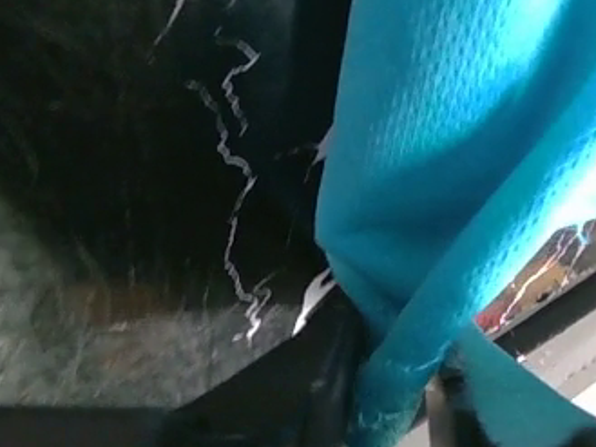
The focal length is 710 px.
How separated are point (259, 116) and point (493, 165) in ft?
0.110

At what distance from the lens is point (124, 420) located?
36 millimetres

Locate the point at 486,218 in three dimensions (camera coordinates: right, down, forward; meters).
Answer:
(0.026, -0.001, 0.096)

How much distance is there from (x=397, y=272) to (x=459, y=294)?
0.45 inches

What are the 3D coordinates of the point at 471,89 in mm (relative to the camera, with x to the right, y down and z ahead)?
(22, -17, 88)

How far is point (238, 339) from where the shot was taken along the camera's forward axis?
14.0 centimetres

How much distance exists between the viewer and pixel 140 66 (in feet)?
0.274

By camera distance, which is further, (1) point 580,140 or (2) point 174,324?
(2) point 174,324

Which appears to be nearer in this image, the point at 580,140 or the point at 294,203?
the point at 580,140

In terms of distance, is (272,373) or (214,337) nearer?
(272,373)

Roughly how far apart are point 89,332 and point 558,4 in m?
0.083

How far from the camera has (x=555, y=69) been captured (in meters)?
0.089

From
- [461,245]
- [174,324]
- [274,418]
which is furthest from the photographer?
[174,324]

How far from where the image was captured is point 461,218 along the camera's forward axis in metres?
0.104

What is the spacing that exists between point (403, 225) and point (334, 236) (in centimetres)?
1.1

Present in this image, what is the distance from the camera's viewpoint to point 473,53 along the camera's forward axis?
8.4 cm

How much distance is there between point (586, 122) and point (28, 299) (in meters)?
0.078

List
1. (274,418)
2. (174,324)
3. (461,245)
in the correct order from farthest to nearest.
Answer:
(174,324), (461,245), (274,418)

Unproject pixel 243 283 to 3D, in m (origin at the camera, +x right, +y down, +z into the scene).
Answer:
(-0.009, 0.010, 0.127)

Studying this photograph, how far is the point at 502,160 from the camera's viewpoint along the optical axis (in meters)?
0.098

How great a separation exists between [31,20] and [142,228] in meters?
0.037

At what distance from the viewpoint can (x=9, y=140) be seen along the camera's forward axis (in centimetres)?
8.2

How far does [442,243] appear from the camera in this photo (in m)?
0.107
